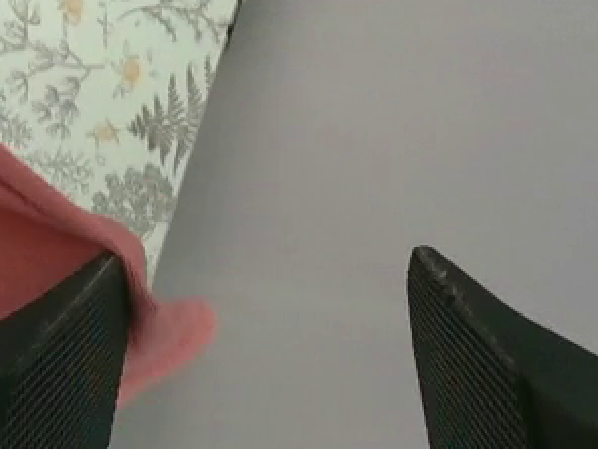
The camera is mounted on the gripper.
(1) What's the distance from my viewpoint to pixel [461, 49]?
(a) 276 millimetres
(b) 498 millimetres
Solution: b
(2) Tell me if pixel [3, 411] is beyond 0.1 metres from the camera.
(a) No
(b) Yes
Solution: a
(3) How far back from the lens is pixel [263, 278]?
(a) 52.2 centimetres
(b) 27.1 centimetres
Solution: a
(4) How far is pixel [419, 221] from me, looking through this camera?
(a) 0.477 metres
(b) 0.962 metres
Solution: a
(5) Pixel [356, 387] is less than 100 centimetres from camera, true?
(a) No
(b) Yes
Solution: b
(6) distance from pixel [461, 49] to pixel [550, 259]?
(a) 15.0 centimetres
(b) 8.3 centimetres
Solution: a
